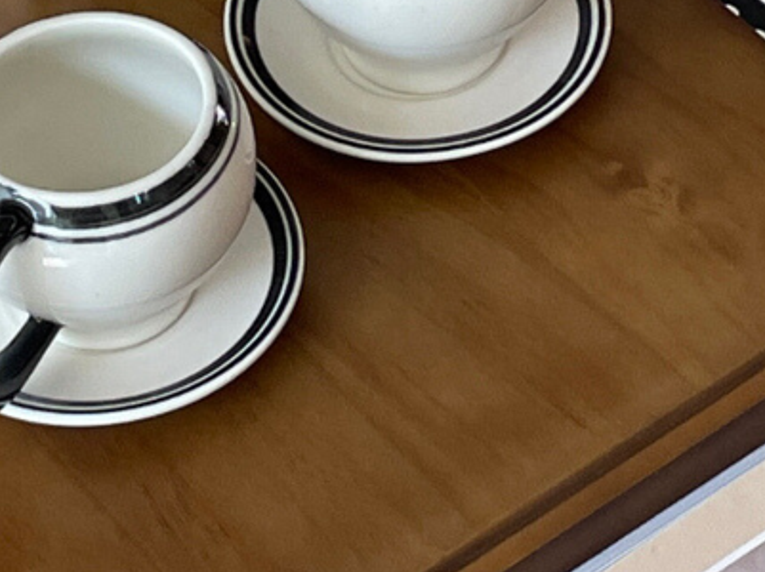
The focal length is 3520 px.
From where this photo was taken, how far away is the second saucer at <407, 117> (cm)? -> 125.0
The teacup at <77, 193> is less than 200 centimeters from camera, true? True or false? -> True.
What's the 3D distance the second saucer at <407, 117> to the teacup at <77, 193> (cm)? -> 16.9
